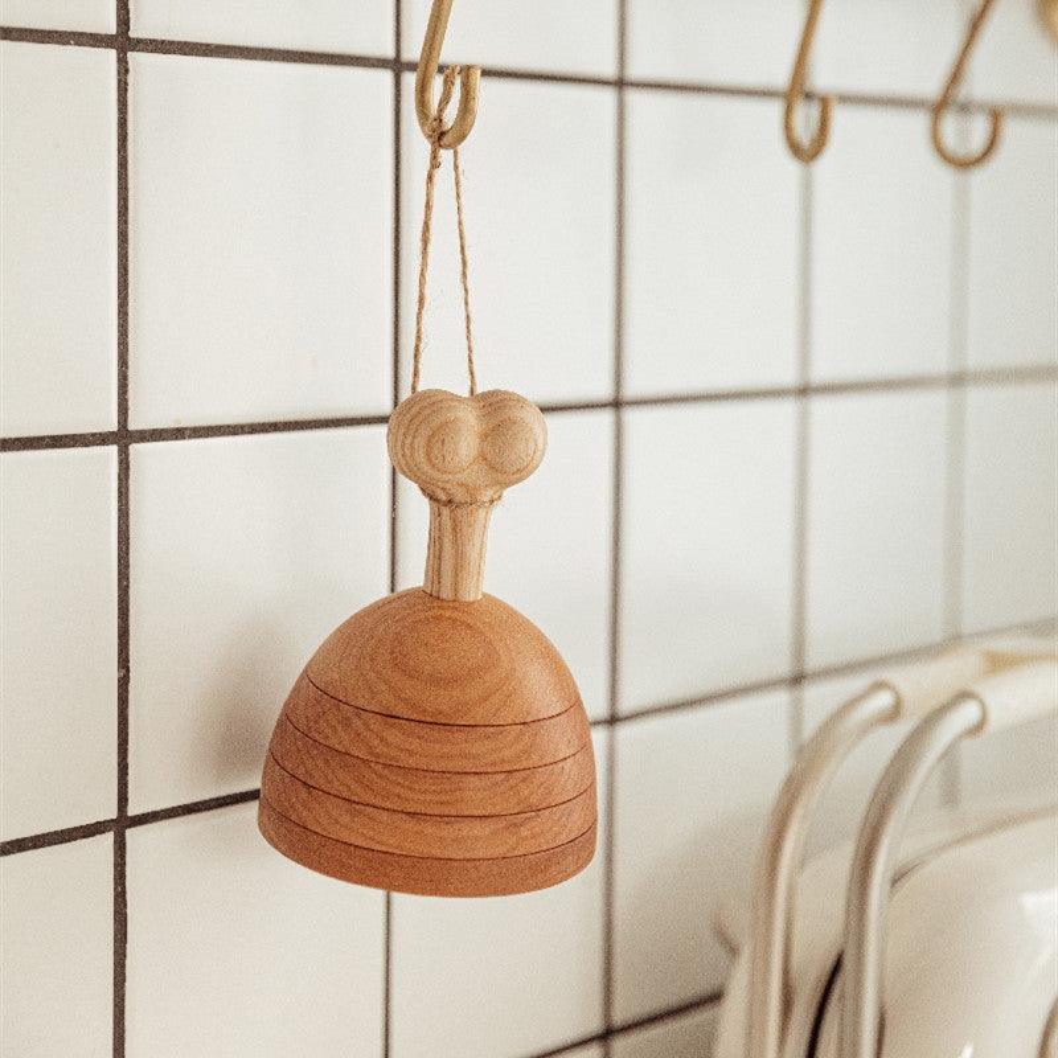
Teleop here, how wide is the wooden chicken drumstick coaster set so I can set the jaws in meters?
About 0.090 m

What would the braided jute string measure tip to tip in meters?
About 0.108 m

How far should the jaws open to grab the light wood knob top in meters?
About 0.042 m

